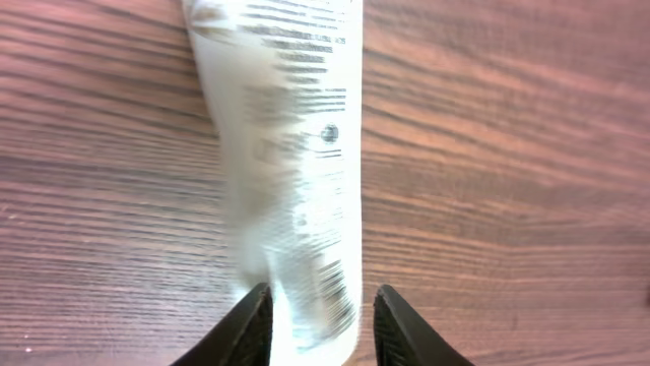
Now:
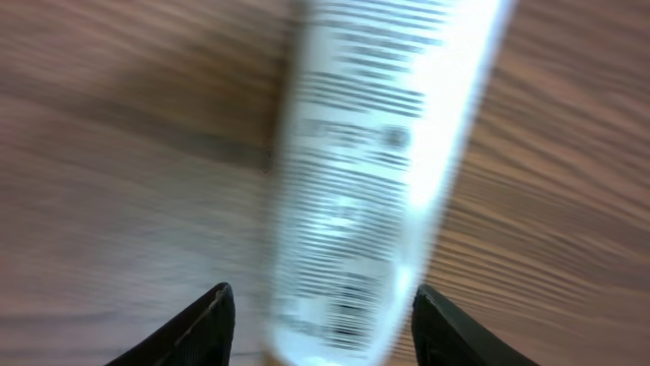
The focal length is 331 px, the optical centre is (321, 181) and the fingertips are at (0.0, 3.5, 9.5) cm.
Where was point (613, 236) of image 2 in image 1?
[519, 196]
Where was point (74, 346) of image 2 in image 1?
out of view
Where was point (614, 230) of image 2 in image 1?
[518, 190]
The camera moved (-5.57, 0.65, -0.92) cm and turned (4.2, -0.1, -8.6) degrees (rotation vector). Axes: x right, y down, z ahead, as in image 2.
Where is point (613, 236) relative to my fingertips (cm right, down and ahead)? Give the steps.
Same point in image 1: (519, 196)
Lens distortion: small
Without the rotation = (519, 196) rotated by (-4.2, 0.1, 8.6) degrees = (515, 250)
Shift in x = 515 - 613 = -98 px
Pixels from centre = 515 - 321 = 194 px
Depth = (focal length * move right - pixels from centre * move ahead) / shift = (331 * (-5.57) - 194 * (-0.92)) / (-98) = (-1843.67 - (-178.48)) / (-98) = -1665.19 / (-98) = 17.0 cm
Right of the camera ~ 15.2 cm
Down from the camera ~ 2.8 cm
From the fingertips = (right, down, depth) - fingertips = (15.2, 2.8, 17.0) - (0.0, 3.5, 9.5) = (15.2, -0.7, 7.5) cm
Between the fingers? no
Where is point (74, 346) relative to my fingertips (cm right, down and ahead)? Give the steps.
Same point in image 1: out of view, so can't triangulate
Depth ~ 14.7 cm
Right of the camera = (x - centre x) * depth / focal length = (74 - 321) * 14.7 / 331 = -11.0 cm
Down from the camera = (y - centre y) * depth / focal length = (346 - 181) * 14.7 / 331 = 7.3 cm
From the fingertips = (right, down, depth) - fingertips = (-11.0, 7.3, 14.7) - (0.0, 3.5, 9.5) = (-11.0, 3.8, 5.2) cm
Between the fingers? no
